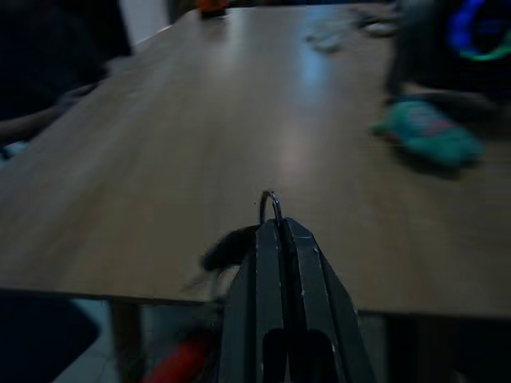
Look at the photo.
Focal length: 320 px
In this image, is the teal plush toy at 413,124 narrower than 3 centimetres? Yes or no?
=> No
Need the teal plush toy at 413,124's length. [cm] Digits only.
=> 8.9
